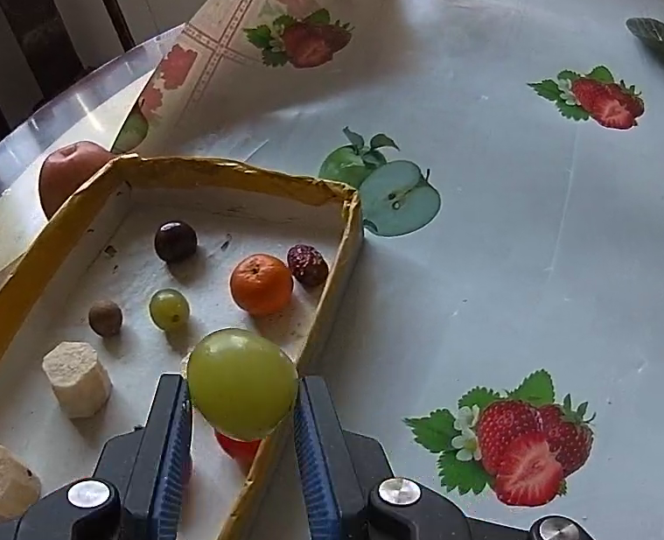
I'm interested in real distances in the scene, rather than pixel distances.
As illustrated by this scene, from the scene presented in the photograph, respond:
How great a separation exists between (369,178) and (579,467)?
0.757 feet

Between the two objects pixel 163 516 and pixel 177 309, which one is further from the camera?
pixel 177 309

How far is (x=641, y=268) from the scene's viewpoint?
0.963 feet

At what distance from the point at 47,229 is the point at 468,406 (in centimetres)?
27.7

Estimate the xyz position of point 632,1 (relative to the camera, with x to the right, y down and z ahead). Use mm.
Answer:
(300, -247, 413)

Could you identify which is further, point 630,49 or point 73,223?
point 630,49

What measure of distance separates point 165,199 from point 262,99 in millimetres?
125

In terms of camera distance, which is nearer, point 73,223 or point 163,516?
point 163,516

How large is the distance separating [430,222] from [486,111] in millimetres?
104

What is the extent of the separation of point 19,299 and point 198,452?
15.5cm

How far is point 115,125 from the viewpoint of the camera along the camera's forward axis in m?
0.557

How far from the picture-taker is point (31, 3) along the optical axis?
3.149ft

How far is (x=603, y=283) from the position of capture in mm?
295

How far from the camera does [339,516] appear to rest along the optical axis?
77 mm

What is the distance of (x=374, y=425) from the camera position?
0.264 m

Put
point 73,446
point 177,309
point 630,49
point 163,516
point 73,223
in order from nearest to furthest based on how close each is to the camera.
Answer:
point 163,516
point 73,446
point 177,309
point 73,223
point 630,49

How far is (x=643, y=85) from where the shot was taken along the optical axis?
36.8 centimetres

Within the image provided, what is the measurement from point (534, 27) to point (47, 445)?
48.0cm

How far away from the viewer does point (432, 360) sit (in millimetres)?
285

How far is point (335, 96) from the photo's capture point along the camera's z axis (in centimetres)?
41.4

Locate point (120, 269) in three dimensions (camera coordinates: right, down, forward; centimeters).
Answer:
(-14.4, 0.0, 34.9)

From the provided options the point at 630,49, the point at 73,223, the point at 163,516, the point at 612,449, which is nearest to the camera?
the point at 163,516

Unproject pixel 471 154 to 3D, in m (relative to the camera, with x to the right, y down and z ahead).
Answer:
(0.098, -0.078, 0.359)
